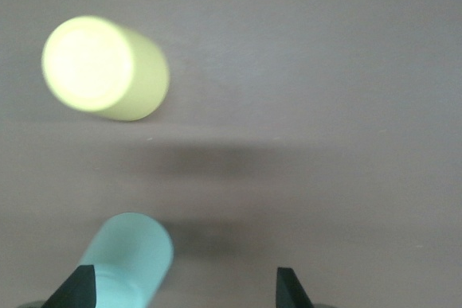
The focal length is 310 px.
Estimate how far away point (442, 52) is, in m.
0.259
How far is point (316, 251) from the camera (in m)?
0.291
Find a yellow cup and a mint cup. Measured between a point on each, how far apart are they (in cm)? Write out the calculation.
Yellow cup: pixel (103, 68), depth: about 18.7 cm
Mint cup: pixel (127, 269), depth: about 21.8 cm
Gap across the image: about 13.4 cm
Depth gap = 21.8 - 18.7 = 3.1 cm
Distance = sqrt(gap across the image^2 + depth gap^2) = sqrt(13.4^2 + 3.1^2) = 13.8 cm
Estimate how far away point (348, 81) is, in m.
0.265
